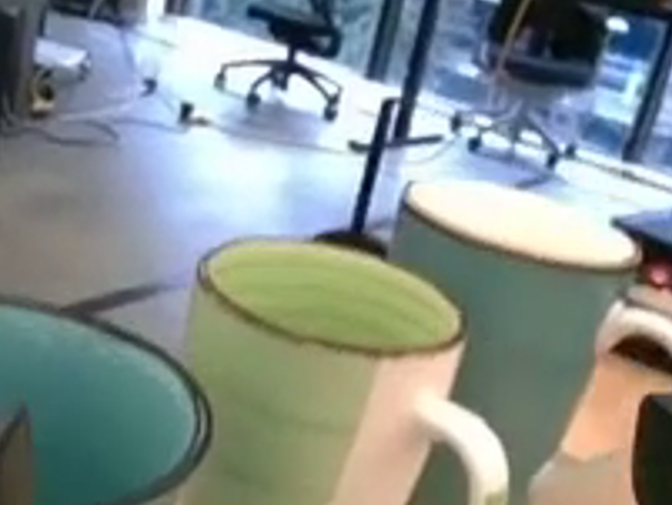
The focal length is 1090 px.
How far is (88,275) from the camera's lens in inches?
105.52

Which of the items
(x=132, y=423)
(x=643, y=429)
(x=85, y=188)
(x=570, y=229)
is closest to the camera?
(x=643, y=429)

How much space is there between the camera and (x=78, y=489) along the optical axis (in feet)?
0.96

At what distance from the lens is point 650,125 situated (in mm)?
4080

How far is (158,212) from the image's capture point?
10.681ft

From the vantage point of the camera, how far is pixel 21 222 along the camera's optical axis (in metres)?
2.92

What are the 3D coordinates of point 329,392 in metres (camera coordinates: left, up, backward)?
(0.003, -0.041, -0.318)

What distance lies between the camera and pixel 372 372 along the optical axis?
317 millimetres

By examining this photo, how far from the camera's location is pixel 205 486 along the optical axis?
1.137ft

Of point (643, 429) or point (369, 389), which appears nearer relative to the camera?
point (643, 429)

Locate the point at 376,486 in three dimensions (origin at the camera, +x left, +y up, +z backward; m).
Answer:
(-0.012, -0.073, -0.341)

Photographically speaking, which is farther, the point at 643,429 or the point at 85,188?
the point at 85,188

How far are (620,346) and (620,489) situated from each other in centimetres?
31.3

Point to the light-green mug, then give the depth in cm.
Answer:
[319,416], 32.1 cm

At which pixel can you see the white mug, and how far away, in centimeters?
(539, 329), 40.7 centimeters

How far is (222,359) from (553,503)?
0.682 ft

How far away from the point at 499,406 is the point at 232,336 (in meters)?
0.14

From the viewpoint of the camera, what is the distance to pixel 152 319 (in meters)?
2.53

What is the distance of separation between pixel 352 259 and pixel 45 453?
135 mm
